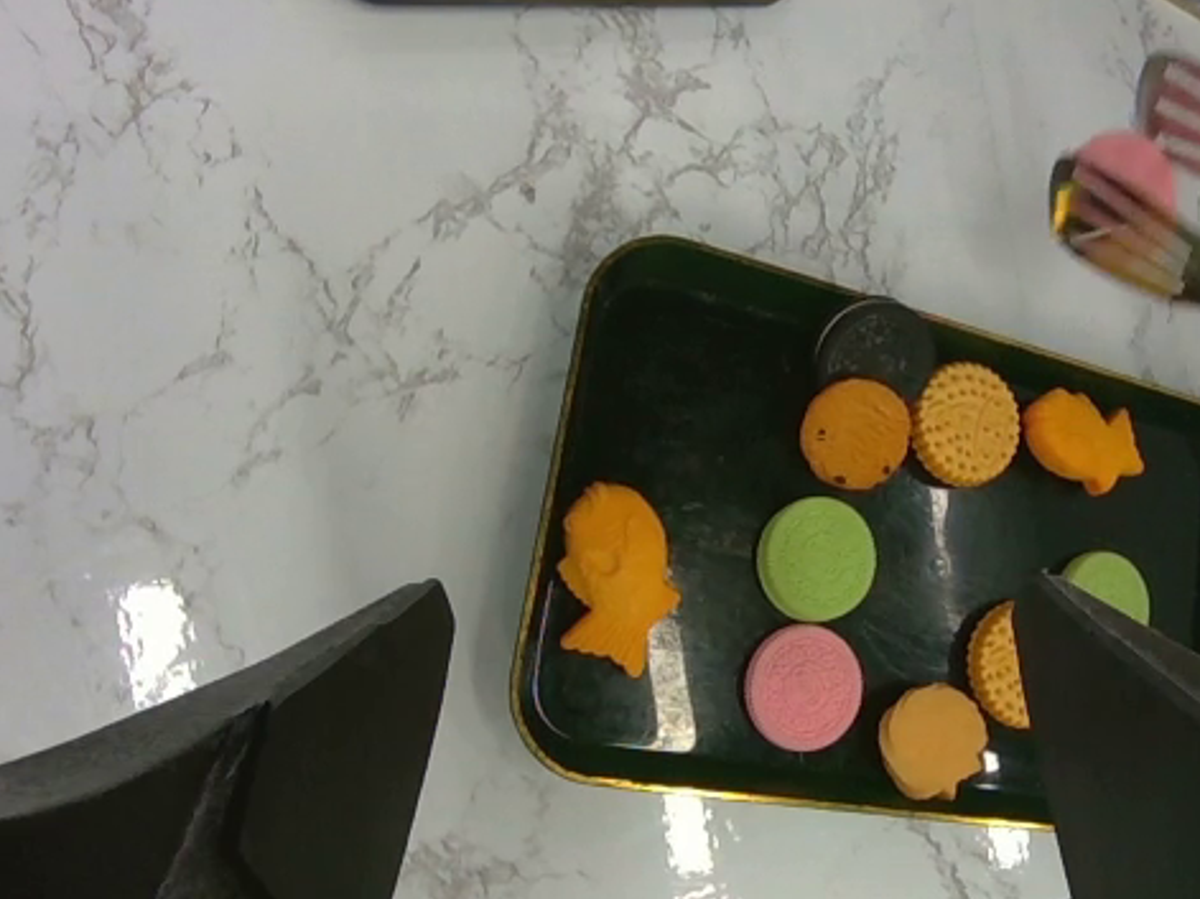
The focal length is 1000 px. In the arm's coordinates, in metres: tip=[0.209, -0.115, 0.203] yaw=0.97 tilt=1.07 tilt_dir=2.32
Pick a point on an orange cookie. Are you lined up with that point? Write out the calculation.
Orange cookie: at (857, 424)
Where the gripper would land if lowered vertically: (531, 616)
Gap right in the picture ≈ 0.115 m
Gap up in the picture ≈ 0.068 m
Picture right, in the arm's axes = (cos(yaw), sin(yaw)) = (cos(0.97), sin(0.97)) = (0.565, 0.825)
Picture up, in the arm's axes = (-sin(yaw), cos(yaw)) = (-0.825, 0.565)
Move = gap right · picture right + gap up · picture up = 0.115 · (0.565, 0.825) + 0.068 · (-0.825, 0.565) = (0.009, 0.133) m
Target = tip + move = (0.209, -0.115) + (0.009, 0.133) = (0.218, 0.018) m
Distance to move = √(0.009² + 0.133²) = 0.133 m
Lined up (within 0.02 m)? 0.133 ≥ 0.02, so no
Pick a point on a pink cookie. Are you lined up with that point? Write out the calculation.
Pink cookie: at (806, 686)
Where the gripper would land if lowered vertically: (531, 616)
Gap right in the picture ≈ 0.100 m
Gap up in the picture ≈ -0.025 m
Picture right, in the arm's axes = (cos(yaw), sin(yaw)) = (cos(0.97), sin(0.97)) = (0.565, 0.825)
Picture up, in the arm's axes = (-sin(yaw), cos(yaw)) = (-0.825, 0.565)
Move = gap right · picture right + gap up · picture up = 0.100 · (0.565, 0.825) + (-0.025) · (-0.825, 0.565) = (0.077, 0.068) m
Target = tip + move = (0.209, -0.115) + (0.077, 0.068) = (0.286, -0.047) m
Distance to move = √(0.077² + 0.068²) = 0.103 m
Lined up (within 0.02 m)? 0.103 ≥ 0.02, so no
